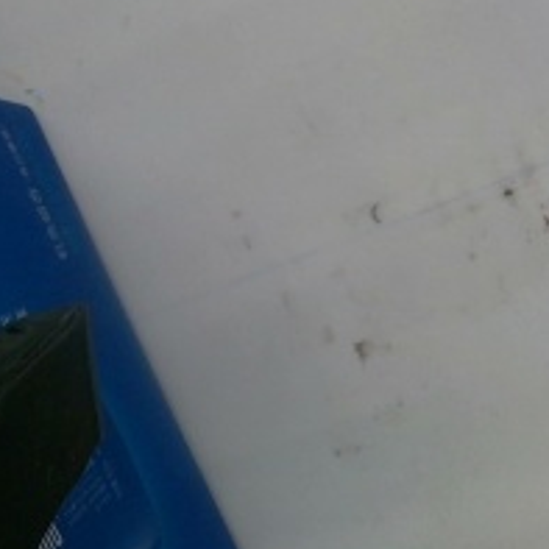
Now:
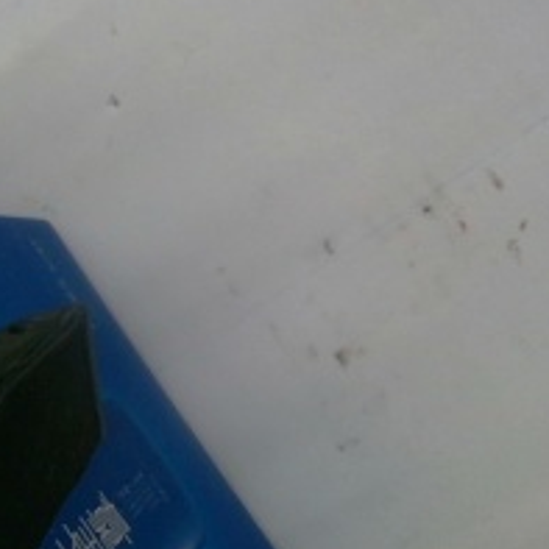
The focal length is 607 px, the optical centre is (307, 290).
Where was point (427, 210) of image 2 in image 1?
[509, 194]
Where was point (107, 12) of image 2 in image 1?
out of view
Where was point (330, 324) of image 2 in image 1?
[356, 308]
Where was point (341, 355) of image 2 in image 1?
[362, 347]
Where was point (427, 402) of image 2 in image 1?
[452, 423]
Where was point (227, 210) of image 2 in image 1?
[258, 141]
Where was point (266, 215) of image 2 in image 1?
[306, 158]
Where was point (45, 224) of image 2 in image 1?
[27, 112]
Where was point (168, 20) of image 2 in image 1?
out of view
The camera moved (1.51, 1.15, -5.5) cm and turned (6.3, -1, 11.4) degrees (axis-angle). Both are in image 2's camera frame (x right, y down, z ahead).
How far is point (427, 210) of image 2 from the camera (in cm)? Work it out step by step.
In image 1: (509, 194)
Lens distortion: small
Without the rotation = (509, 194) rotated by (-6.3, 1, -11.4) degrees = (501, 222)
Disparity in x = 501 - 427 = 74 px
Pixels from centre = 501 - 307 = 194 px
Depth = (focal length * move right - pixels from centre * move ahead) / disparity = (607 * 1.51 - 194 * (-5.5)) / 74 = (916.57 - (-1067)) / 74 = 1983.57 / 74 = 26.8 cm
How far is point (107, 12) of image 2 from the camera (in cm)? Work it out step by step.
In image 1: out of view, so can't triangulate
Depth by eye ~ 27.5 cm
